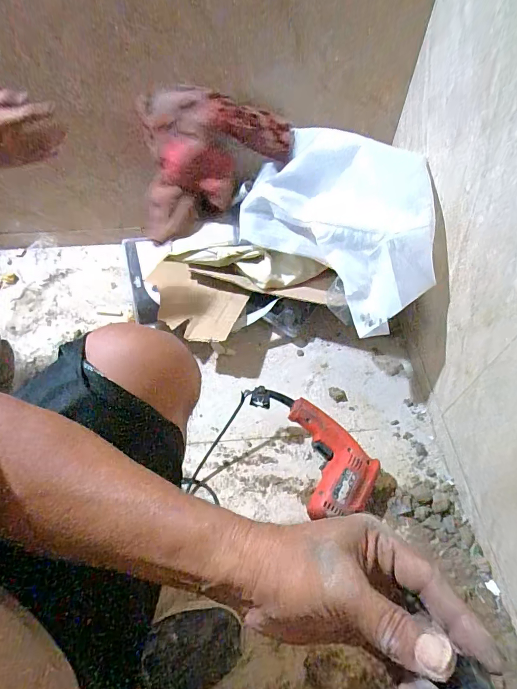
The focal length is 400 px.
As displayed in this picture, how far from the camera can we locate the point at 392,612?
0.726 feet

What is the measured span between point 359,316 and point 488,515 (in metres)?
0.38

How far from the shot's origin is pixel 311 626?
23.6 centimetres

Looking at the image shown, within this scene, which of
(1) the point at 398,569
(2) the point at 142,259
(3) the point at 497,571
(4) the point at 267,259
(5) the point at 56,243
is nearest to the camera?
(1) the point at 398,569

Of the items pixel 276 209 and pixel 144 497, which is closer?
pixel 144 497

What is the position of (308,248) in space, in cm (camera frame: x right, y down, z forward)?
(9.4, -18.1, 75.1)

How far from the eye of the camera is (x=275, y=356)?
87.3 cm

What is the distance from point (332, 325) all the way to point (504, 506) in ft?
1.43

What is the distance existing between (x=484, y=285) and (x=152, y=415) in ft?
1.71

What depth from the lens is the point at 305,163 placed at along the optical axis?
0.72 metres

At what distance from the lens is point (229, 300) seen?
86.8 centimetres

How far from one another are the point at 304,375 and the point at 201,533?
595mm

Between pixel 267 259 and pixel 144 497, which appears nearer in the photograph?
pixel 144 497

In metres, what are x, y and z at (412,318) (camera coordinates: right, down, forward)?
(0.321, -0.053, 0.826)

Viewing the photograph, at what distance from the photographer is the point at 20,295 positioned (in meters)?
0.96

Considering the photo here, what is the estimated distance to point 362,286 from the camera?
2.299 ft

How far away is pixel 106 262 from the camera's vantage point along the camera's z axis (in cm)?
102.5

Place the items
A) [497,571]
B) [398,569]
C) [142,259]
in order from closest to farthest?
[398,569] < [497,571] < [142,259]

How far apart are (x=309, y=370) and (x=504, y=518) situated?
418 millimetres

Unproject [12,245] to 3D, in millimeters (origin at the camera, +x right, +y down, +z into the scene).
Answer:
(-638, -258, 1028)

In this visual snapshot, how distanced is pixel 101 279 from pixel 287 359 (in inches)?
20.34

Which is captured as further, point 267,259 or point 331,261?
point 267,259

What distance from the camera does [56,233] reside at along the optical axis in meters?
1.00
